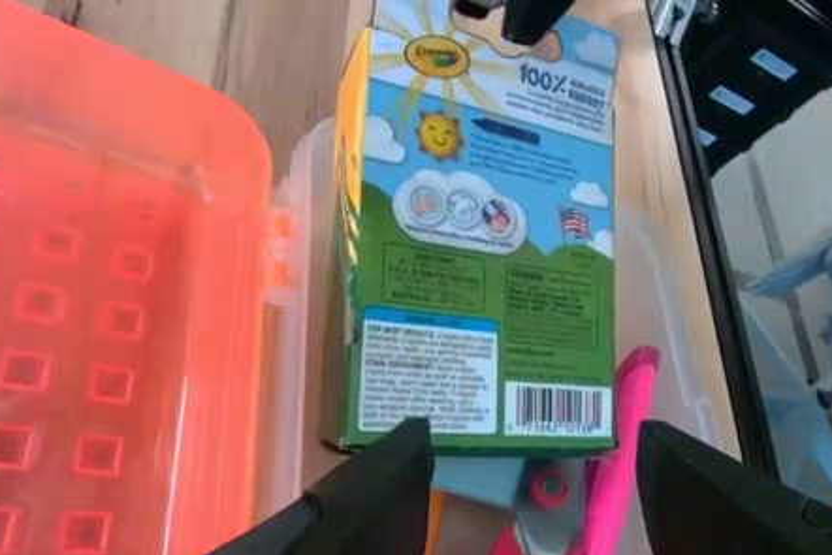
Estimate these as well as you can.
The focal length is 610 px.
| the green-and-blue crayon box at 477,224 vert. offset from the tool axis, wrist cam | up by 3.1 cm |
| fingertip plane to the green-and-blue crayon box at 477,224 | 5.8 cm |
| the green-and-blue crayon box at 477,224 lateral offset from jaws | left by 1.4 cm |
